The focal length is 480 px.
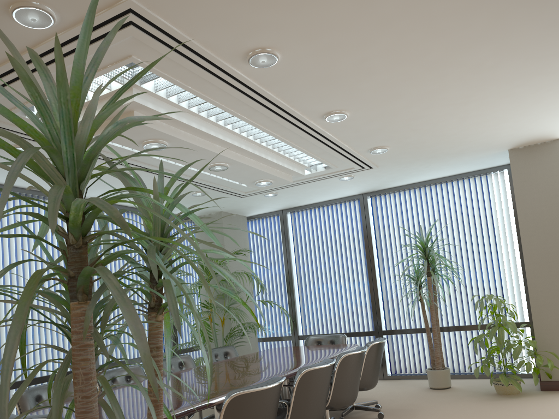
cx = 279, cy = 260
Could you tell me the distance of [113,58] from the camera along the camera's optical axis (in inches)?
123

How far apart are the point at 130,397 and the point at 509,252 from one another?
5700mm

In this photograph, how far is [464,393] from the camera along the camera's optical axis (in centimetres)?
615

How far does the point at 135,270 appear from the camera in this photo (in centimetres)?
743

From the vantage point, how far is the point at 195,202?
291 inches

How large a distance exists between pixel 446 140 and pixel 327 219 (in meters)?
3.08

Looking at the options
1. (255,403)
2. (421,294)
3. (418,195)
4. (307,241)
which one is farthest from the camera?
(307,241)

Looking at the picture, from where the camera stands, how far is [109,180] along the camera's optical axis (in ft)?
19.1

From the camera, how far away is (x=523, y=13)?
3051 mm

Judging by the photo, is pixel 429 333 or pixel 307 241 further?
pixel 307 241

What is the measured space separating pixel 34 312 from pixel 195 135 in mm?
3191

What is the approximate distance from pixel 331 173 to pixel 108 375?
372 cm

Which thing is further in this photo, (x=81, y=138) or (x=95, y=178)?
(x=95, y=178)

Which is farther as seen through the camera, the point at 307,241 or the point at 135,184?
the point at 307,241

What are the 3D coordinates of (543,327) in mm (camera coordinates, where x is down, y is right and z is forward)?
(822, 3240, 5909)

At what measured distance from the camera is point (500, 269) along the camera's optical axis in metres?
7.04

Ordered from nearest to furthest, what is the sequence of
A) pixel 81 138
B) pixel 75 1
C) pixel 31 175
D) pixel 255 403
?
pixel 81 138 → pixel 75 1 → pixel 255 403 → pixel 31 175

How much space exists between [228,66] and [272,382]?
7.16 feet

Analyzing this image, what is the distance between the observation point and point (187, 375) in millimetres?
4782

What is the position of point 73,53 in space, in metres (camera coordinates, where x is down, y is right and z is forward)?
(-1.29, -1.28, 2.99)

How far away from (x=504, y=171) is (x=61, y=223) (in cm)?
628

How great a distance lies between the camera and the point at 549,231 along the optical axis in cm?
591

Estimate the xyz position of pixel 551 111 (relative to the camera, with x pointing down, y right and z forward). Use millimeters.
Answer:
(-1520, 2763, 4887)
